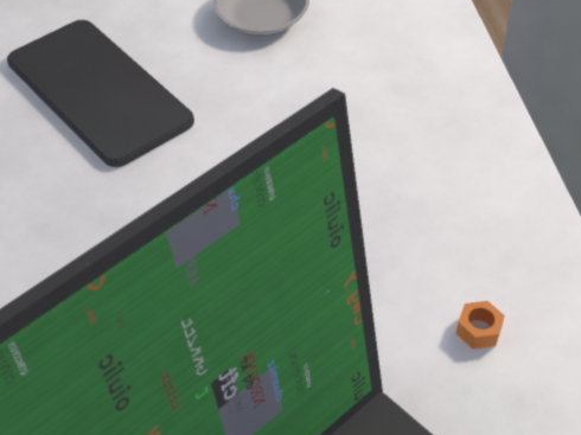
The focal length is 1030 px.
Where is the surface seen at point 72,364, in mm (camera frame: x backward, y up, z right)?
(-421, -60, -89)

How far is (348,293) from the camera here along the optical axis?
538mm

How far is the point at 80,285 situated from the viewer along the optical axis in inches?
15.97

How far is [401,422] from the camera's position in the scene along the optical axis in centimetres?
59.3

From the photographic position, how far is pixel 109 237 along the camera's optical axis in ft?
1.359

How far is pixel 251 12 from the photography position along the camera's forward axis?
85.4 centimetres

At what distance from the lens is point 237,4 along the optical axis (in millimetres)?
862

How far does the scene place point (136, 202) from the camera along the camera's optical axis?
0.723 meters

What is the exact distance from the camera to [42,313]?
39.8 centimetres

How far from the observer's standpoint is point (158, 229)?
1.386 ft

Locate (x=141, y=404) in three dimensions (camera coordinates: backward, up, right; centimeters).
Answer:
(-46.2, -8.4, -6.6)
